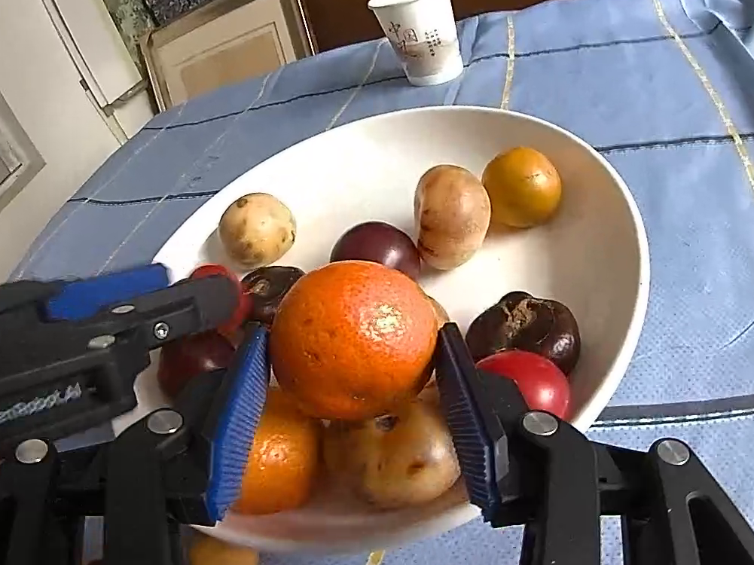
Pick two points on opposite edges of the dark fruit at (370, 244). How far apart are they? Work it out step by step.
Physical size ≈ 3.6 cm
Edge pixels: (339, 238), (419, 254)
Size in the image = sqrt((419 - 339)^2 + (254 - 238)^2) = 82 px
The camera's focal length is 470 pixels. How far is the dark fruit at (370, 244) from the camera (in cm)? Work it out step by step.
Distance from the camera = focal length * physical size / size in the image = 470 * 3.6 / 82 = 20.6 cm
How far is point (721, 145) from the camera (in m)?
0.206
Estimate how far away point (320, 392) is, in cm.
10.8
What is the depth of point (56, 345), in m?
0.097
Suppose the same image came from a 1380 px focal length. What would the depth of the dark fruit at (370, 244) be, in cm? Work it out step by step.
Distance from the camera = focal length * physical size / size in the image = 1380 * 3.6 / 82 = 60.6 cm
